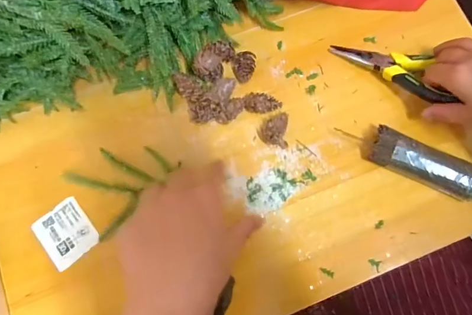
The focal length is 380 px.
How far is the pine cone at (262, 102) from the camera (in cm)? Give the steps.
Edges: (243, 101), (282, 104)
True size: about 4.2 cm
Size in pixels = sqrt((282 - 243)^2 + (104 - 101)^2) = 39 px
Depth = focal length * true size / size in pixels = 380 * 4.2 / 39 = 40.9 cm
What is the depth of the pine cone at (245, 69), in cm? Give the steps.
Edges: (243, 51), (243, 83)
True size: about 3.5 cm
Size in pixels = 83 - 51 = 32 px
Depth = focal length * true size / size in pixels = 380 * 3.5 / 32 = 41.6 cm
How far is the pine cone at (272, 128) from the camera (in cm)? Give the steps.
Edges: (282, 111), (282, 148)
True size: about 3.9 cm
Size in pixels = 148 - 111 = 37 px
Depth = focal length * true size / size in pixels = 380 * 3.9 / 37 = 40.1 cm
